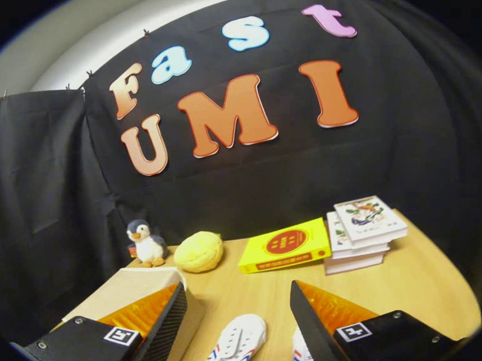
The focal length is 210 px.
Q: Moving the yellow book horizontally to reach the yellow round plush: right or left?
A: Left.
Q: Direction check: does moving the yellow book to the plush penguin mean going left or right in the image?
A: Left.
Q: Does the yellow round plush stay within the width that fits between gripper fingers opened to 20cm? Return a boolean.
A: True
